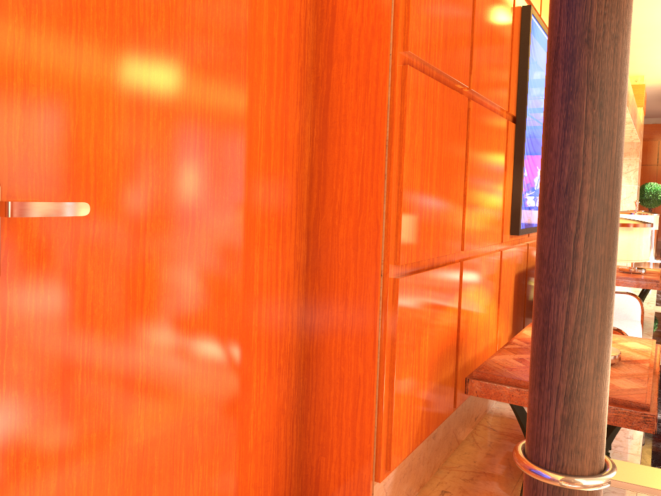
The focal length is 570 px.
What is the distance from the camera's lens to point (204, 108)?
1.74 m

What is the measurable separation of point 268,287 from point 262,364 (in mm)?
281

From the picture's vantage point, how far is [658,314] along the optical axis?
718cm

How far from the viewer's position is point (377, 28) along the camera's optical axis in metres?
2.10

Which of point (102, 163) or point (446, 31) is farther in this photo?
point (446, 31)

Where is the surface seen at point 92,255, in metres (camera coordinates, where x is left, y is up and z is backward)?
(0.59, -0.08, -1.43)

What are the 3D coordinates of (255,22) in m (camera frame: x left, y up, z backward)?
(0.25, 0.68, -1.93)

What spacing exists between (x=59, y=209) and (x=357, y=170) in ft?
3.83

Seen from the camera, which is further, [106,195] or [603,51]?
[106,195]

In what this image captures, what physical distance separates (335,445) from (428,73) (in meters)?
1.55

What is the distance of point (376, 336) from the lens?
2137mm

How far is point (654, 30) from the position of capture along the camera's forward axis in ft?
30.3

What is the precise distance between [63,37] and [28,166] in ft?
1.03

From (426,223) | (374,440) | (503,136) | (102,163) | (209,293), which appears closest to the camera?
(102,163)

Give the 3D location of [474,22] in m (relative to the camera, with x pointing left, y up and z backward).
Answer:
(-0.70, 0.99, -2.80)

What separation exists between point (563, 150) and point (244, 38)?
1.81 metres

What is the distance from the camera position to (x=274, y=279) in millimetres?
2108

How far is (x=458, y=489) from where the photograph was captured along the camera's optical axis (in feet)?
8.72

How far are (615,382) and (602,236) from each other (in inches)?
99.4

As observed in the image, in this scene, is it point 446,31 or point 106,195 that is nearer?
point 106,195

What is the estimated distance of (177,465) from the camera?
1.73 meters

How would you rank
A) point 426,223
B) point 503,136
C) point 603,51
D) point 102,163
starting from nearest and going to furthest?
point 603,51 → point 102,163 → point 426,223 → point 503,136

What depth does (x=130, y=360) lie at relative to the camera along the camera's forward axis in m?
1.55
